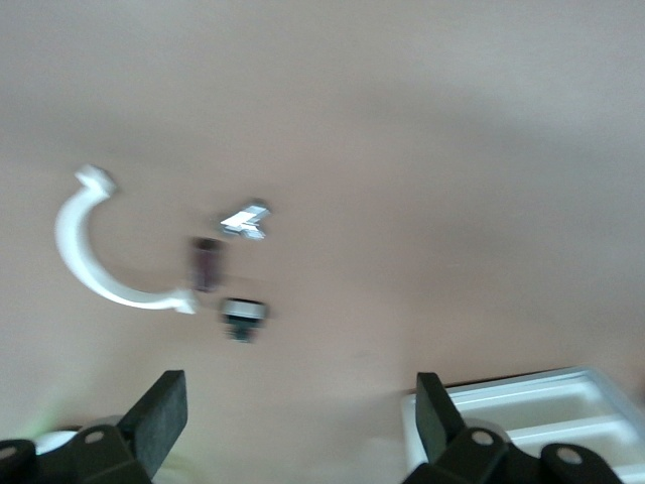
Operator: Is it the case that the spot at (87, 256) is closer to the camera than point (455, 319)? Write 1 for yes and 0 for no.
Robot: 1
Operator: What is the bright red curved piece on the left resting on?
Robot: The curved piece is white, not red, and it rests on a plain pale surface.
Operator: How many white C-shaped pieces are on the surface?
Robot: Just one
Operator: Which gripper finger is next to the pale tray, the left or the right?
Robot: The right one
